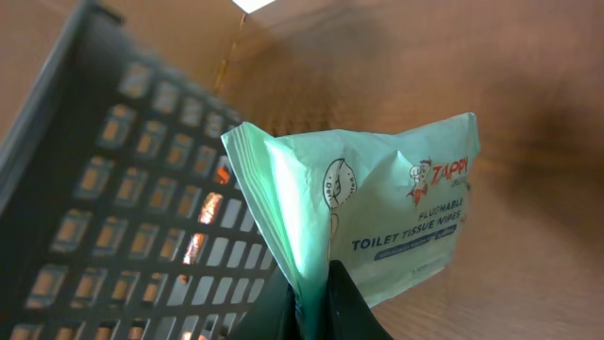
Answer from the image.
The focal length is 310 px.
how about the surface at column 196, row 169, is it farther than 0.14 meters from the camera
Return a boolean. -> True
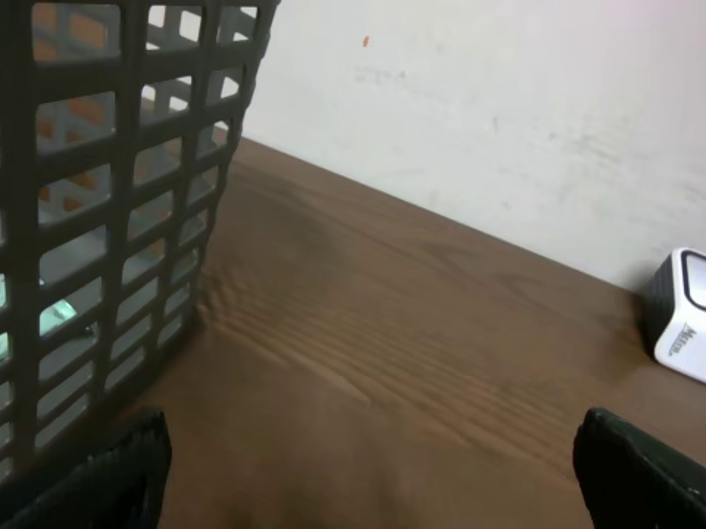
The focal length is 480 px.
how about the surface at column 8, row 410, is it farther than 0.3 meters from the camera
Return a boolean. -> False
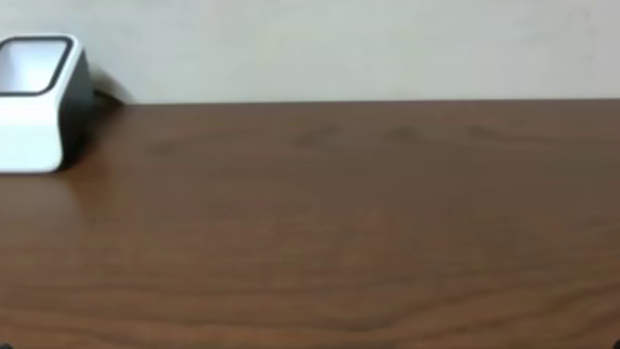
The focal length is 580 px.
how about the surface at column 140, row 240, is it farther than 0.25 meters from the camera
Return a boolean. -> True
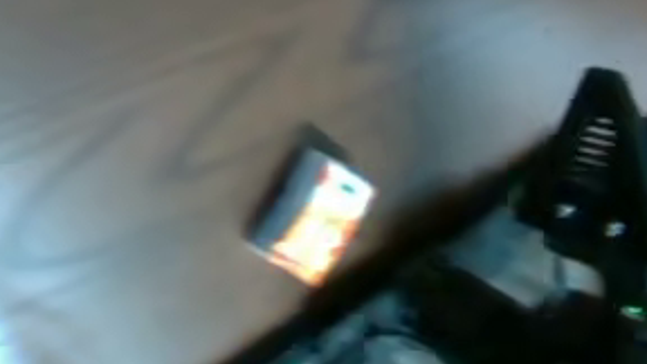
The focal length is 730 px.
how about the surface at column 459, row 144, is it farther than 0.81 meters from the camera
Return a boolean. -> False
